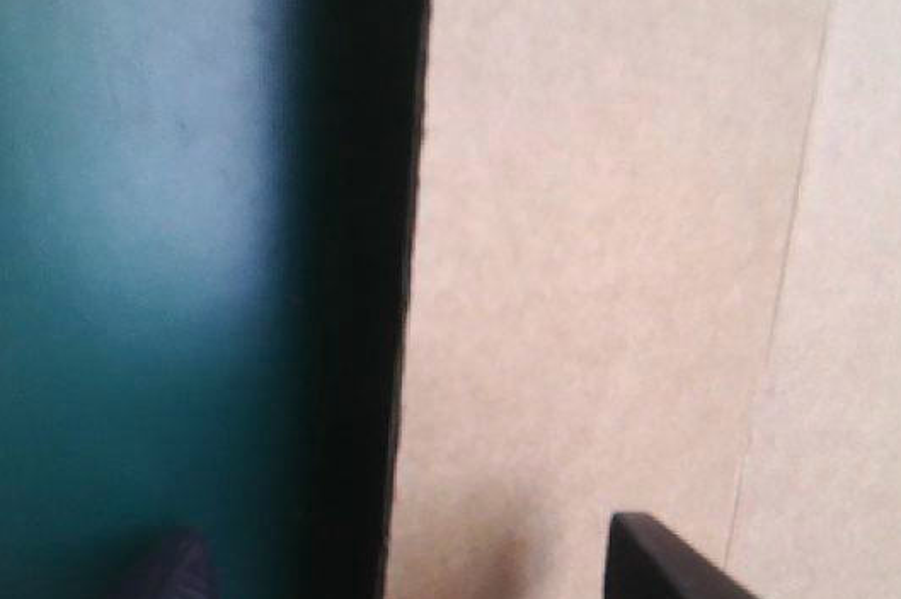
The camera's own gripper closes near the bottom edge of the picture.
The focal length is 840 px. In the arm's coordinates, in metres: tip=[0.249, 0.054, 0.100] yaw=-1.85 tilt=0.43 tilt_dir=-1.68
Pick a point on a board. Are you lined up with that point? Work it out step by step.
Board: at (595, 336)
Where the gripper would land: (399, 568)
Offset right in the picture: about 0.039 m
Offset up in the picture: about 0.029 m
Picture right, in the arm's axes = (cos(yaw), sin(yaw)) = (cos(-1.85), sin(-1.85)) = (-0.276, -0.961)
Picture up, in the arm's axes = (-sin(yaw), cos(yaw)) = (0.961, -0.276)
Move = offset right * picture right + offset up * picture up = 0.039 * (-0.276, -0.961) + 0.029 * (0.961, -0.276) = (0.017, -0.045) m
Goal = tip + move = (0.249, 0.054) + (0.017, -0.045) = (0.266, 0.009) m
Distance to move = sqrt(0.017^2 + (-0.045)^2) = 0.048 m
Lined up (within 0.02 m)? 0.048 >= 0.02, so no
